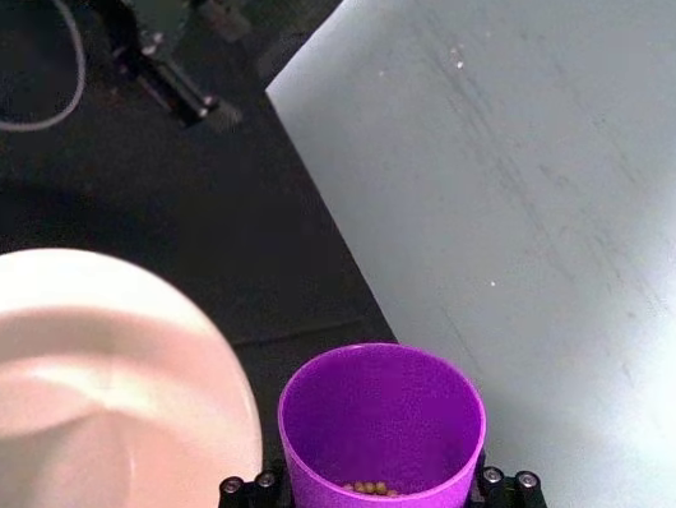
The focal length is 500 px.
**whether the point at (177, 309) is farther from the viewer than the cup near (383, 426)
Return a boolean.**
true

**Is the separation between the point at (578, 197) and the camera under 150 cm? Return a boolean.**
true

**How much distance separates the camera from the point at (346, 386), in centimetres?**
16.0 cm

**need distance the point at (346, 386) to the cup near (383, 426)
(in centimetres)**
2.0 cm

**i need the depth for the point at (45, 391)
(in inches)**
8.8 in

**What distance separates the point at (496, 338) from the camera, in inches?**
30.1 in

